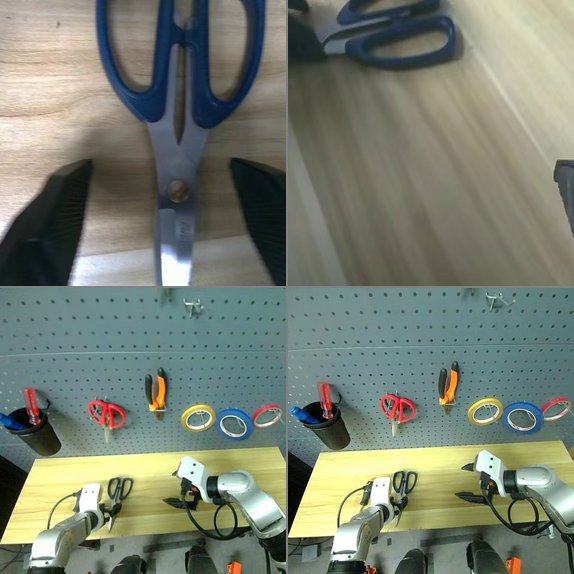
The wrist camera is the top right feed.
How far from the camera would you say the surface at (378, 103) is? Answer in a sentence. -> The z-distance from the camera to the surface at (378, 103) is 302 millimeters.
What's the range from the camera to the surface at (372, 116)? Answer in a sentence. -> From where the picture was taken, the surface at (372, 116) is about 297 millimeters away.
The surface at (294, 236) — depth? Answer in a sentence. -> Looking through the camera, the surface at (294, 236) is about 258 millimeters away.
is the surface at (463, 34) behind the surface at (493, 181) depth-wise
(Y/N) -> Y
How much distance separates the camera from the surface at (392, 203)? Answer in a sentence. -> The surface at (392, 203) has a depth from the camera of 271 millimeters.
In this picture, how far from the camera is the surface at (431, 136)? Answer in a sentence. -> Relative to the camera, the surface at (431, 136) sits at a depth of 292 millimeters.
